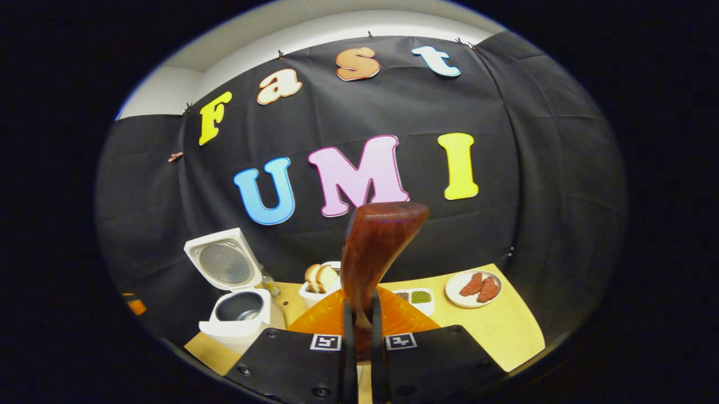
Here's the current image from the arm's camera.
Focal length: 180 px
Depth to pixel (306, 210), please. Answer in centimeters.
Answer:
75.1 centimetres
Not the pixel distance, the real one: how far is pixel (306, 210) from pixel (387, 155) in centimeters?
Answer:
42.4 centimetres
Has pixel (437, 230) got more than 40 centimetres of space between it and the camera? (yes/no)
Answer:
Yes
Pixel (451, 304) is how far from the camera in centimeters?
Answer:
44.2 centimetres
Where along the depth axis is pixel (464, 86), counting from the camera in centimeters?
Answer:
56.0 centimetres
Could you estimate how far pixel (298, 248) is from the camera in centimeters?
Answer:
79.9 centimetres
